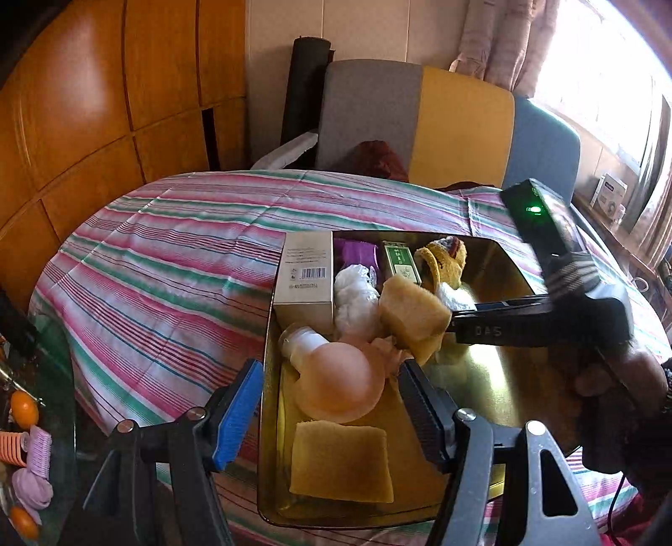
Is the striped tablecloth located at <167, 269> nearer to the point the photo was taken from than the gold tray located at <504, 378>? no
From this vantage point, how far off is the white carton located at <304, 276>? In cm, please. 23.5 cm
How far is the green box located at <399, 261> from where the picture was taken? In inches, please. 11.0 in
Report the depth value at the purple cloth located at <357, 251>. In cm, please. 28.2 cm
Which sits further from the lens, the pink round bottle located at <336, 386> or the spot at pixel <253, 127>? the spot at pixel <253, 127>
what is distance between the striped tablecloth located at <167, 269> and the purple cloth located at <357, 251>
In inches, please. 10.7 in
